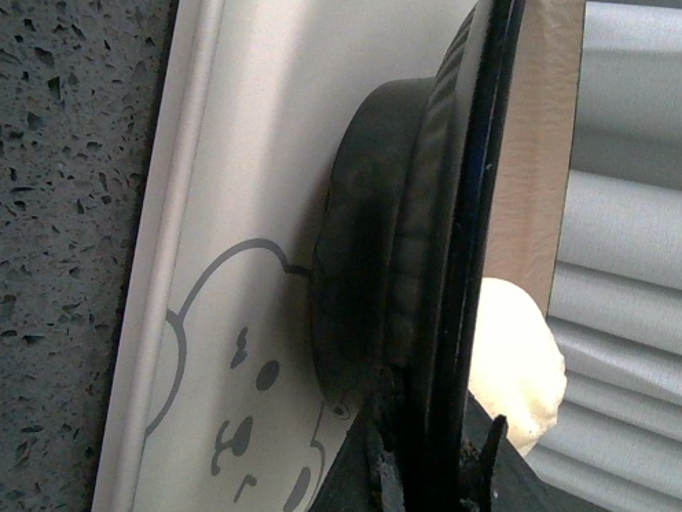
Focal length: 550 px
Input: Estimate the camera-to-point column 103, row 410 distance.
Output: Seen from the camera, point column 103, row 410 lies at a depth of 0.110 m.
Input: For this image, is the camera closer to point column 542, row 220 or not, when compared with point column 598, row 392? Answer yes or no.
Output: yes
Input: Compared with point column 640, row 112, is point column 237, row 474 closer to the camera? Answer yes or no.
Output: yes
